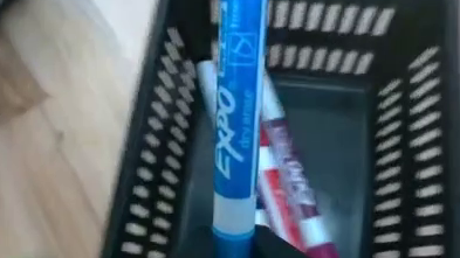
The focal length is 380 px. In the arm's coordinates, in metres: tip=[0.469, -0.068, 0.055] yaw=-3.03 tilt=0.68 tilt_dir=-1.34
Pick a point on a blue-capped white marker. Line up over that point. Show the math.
Blue-capped white marker: at (232, 137)
Where the gripper would land: (233, 239)
Offset right in the picture ≈ 0.000 m
Offset up in the picture ≈ 0.018 m
Picture right, in the arm's axes = (cos(yaw), sin(yaw)) = (cos(-3.03), sin(-3.03)) = (-0.994, -0.111)
Picture up, in the arm's axes = (-sin(yaw), cos(yaw)) = (0.111, -0.994)
Move = offset right × picture right + offset up × picture up = 0.000 × (-0.994, -0.111) + 0.018 × (0.111, -0.994) = (0.002, -0.018) m
Goal = tip + move = (0.469, -0.068) + (0.002, -0.018) = (0.471, -0.086) m
Length of the move = √(0.002² + (-0.018)²) = 0.018 m
Lined up before moving (within 0.02 m)? 0.018 < 0.02, so yes
